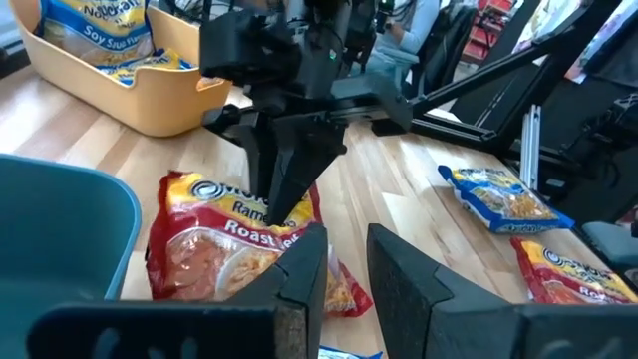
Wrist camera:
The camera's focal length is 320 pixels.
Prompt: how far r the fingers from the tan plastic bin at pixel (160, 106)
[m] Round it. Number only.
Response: 0.26

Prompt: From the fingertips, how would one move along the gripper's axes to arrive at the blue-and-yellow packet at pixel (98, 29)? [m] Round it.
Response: left: 0.25 / up: 0.09 / forward: 0.28

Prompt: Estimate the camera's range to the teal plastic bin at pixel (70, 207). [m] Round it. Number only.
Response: 0.16

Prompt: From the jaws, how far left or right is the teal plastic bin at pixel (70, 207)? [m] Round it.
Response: left: 0.14

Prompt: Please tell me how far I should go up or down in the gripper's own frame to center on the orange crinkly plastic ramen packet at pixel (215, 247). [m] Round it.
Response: down: 0.04

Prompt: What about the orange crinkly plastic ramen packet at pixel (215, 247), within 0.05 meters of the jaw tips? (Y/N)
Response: N

